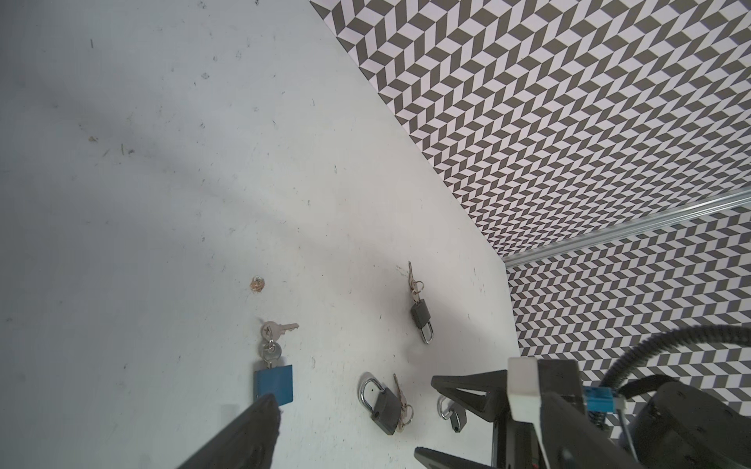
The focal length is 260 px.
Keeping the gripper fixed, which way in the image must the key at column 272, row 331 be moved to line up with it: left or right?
Right
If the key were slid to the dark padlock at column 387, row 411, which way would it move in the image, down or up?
Down
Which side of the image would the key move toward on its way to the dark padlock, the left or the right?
Right
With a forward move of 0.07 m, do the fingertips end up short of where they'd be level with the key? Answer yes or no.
Yes
